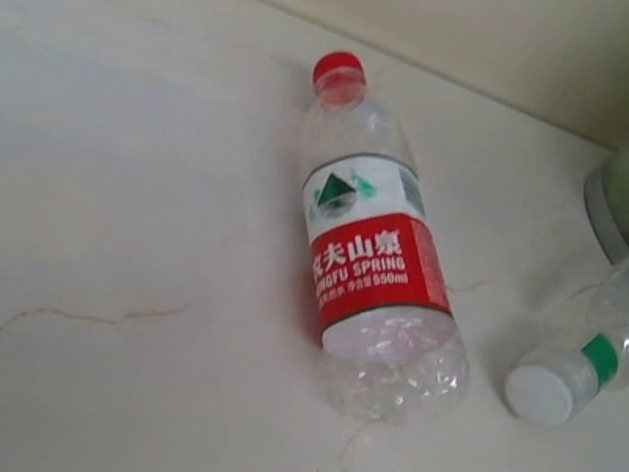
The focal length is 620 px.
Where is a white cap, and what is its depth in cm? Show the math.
Location: (551, 383)
Edges: (519, 416), (580, 355)
Span in pixels = sqrt((580 - 519)^2 + (416 - 355)^2) = 86 px
Real span ≈ 4.6 cm
Depth = focal length * real span / span in pixels = 620 * 4.6 / 86 = 33.2 cm
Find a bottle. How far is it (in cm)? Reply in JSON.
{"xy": [394, 355], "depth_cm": 27.0}
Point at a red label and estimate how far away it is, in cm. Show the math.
Location: (374, 264)
Edges: (316, 276), (437, 262)
Span in pixels = sqrt((437 - 316)^2 + (276 - 262)^2) = 122 px
Real span ≈ 5.8 cm
Depth = focal length * real span / span in pixels = 620 * 5.8 / 122 = 29.5 cm
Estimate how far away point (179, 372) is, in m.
0.27
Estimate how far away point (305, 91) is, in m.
0.42
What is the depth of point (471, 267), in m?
0.41
